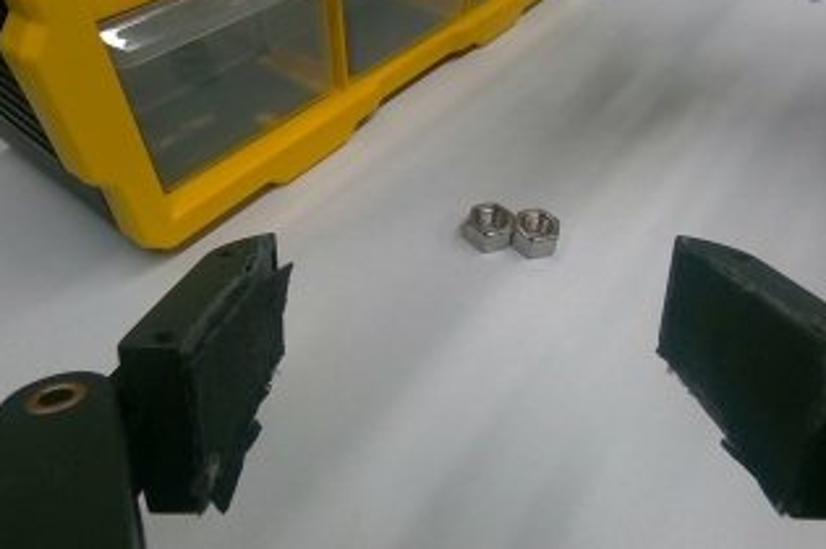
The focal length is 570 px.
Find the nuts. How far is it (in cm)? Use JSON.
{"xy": [503, 228], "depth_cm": 26.2}
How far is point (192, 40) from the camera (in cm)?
22.8
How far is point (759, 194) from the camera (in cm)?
30.0
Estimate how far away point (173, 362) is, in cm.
6.6
